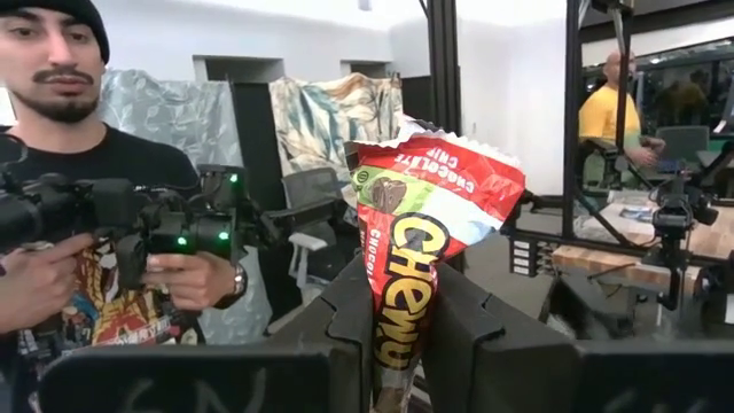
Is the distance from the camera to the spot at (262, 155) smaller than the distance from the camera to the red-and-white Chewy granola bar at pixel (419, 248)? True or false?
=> false
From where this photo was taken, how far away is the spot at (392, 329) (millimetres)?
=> 82 mm
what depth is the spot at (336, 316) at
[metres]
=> 0.066 m
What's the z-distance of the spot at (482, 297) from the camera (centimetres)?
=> 7.4 cm
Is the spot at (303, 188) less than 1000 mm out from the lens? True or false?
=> false
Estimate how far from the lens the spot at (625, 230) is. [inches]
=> 64.1 in
